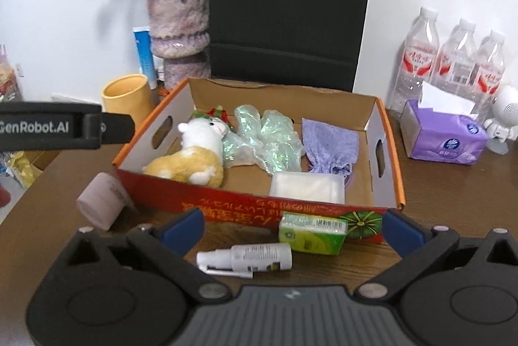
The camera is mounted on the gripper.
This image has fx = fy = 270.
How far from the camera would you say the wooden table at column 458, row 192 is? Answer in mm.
~361 mm
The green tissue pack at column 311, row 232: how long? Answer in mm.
~66 mm
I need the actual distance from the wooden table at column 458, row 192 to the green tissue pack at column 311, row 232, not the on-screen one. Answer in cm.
~25.9 cm
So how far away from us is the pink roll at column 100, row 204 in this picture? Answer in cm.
~25.4 cm
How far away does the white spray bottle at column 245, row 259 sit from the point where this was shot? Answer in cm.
~24.8 cm
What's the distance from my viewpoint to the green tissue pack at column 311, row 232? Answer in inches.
~10.0 in
